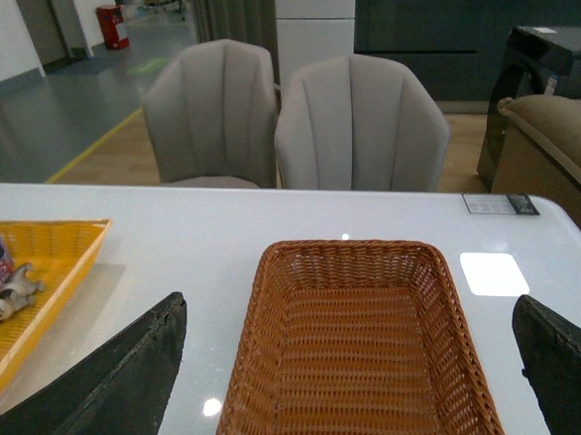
- What's the forward offset of the basket at (355, 358) from the fingertips along the tool axis, in centimetres? Answer in JSON.
- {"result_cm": 24.1}
- Is the basket at (355, 358) leftward or rightward of the gripper? Answer in JSON.
- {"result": "right"}
- To get the basket at (355, 358) straight ahead of the gripper, up or down in its camera view? Answer in JSON.
- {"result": "down"}
